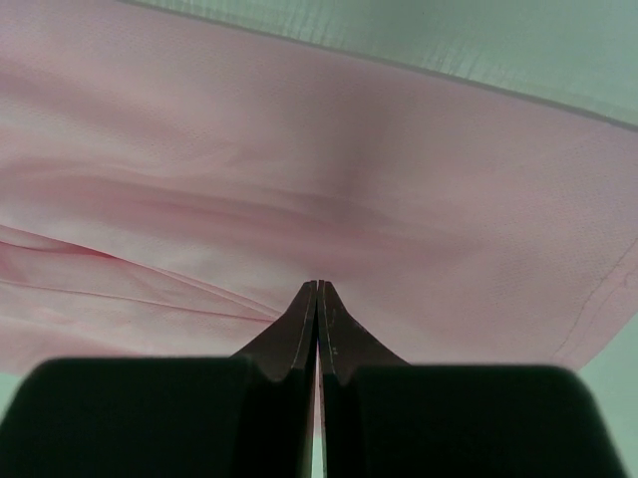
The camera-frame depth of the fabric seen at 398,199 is 0.161 metres.
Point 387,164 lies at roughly 0.155 metres from the camera.
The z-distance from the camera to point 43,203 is 0.173 metres.
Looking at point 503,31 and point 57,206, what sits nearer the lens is point 503,31.
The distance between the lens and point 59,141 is 0.156 metres.
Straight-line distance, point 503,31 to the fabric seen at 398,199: 0.069 metres.
